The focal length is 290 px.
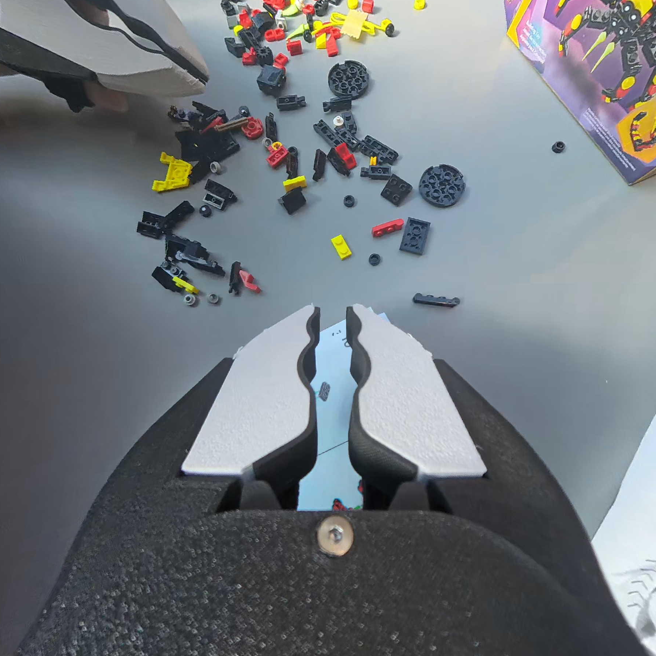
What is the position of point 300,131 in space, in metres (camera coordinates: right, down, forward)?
(-0.021, -0.151, 0.229)

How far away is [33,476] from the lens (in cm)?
19.0

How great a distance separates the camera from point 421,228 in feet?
0.676

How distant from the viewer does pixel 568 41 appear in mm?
200

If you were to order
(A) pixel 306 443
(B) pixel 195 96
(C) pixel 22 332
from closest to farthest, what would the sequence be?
1. (A) pixel 306 443
2. (C) pixel 22 332
3. (B) pixel 195 96

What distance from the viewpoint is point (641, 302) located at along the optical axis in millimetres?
190

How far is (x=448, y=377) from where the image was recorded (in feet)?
0.285

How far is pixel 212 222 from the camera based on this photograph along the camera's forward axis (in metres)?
0.218

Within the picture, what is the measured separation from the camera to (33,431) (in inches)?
7.69

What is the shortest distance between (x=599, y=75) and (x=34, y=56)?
1.100 feet

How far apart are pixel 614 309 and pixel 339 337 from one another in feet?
0.599

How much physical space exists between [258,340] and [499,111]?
260 millimetres

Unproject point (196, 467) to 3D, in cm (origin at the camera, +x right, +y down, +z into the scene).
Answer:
(-2.8, 3.0, 6.3)

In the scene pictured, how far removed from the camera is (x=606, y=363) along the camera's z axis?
184 mm

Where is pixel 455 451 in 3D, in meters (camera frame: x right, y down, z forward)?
(0.029, 0.028, 0.066)

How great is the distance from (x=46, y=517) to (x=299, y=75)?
357 millimetres

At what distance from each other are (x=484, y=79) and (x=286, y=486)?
312 millimetres

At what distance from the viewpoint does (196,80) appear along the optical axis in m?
0.184

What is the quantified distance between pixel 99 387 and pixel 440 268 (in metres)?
0.243

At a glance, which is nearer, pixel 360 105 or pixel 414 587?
pixel 414 587

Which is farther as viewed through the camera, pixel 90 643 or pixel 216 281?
pixel 216 281

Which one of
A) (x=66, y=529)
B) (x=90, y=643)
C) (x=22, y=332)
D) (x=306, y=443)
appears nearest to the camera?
(x=90, y=643)

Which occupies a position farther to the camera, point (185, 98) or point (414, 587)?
point (185, 98)
